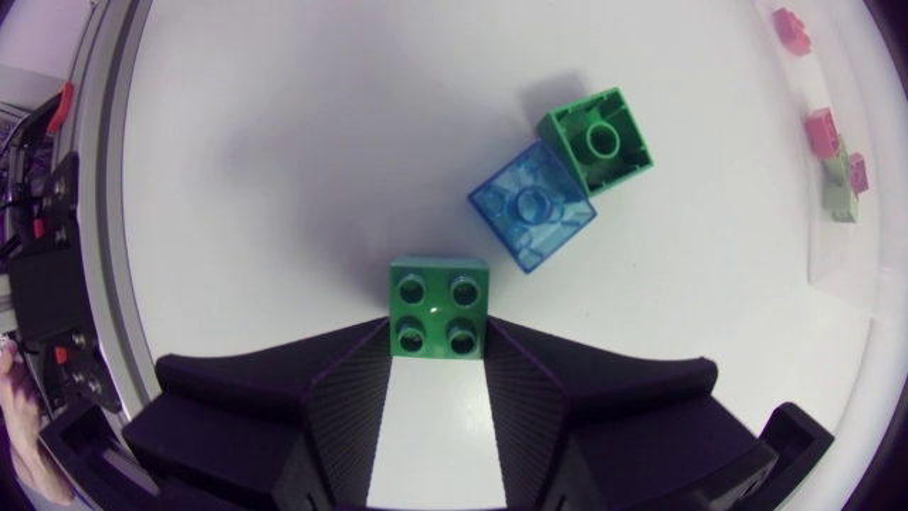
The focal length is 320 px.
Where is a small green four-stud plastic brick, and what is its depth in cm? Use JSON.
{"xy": [440, 301], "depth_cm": 9.4}
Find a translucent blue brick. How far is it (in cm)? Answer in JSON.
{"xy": [532, 206], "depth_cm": 10.2}
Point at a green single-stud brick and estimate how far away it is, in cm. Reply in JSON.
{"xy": [602, 139], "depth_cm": 10.2}
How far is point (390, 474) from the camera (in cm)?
13.2
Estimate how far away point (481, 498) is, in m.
0.131
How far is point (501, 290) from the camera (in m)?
0.123
